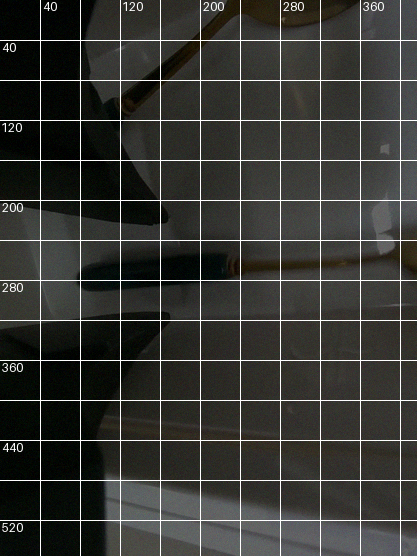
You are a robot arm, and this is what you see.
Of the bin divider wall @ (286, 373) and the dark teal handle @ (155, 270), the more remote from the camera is the dark teal handle.
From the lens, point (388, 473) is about 2.5 in away.
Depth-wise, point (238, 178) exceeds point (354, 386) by 1.8 in.
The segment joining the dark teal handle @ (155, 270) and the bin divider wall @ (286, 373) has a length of 3.0 in.
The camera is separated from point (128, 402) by 4.2 in.
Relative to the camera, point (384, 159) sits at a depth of 4.6 in.
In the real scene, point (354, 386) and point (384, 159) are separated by 3.0 in, point to point.
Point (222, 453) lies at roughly 3.0 in from the camera.
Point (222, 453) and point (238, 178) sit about 3.9 in from each other.
